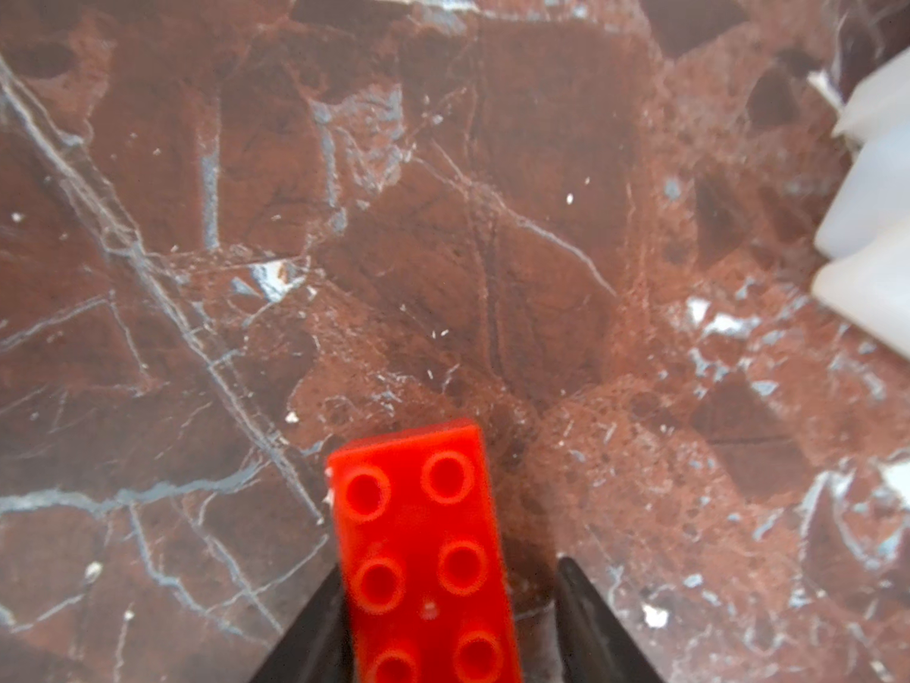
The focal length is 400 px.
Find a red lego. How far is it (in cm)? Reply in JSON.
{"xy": [416, 527], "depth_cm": 7.5}
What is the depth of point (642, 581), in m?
0.100
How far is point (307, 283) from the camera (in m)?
0.101
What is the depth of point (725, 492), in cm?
10.2
